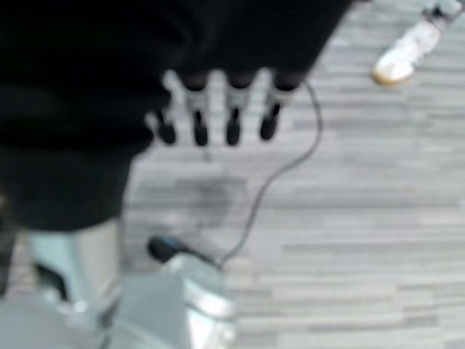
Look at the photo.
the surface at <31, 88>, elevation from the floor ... 59.7 cm
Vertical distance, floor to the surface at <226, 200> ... 0.0 cm
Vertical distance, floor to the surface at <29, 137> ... 58.8 cm
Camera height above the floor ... 65.0 cm
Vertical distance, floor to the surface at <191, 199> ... 0.0 cm
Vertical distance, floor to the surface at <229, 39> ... 58.5 cm
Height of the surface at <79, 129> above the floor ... 58.7 cm
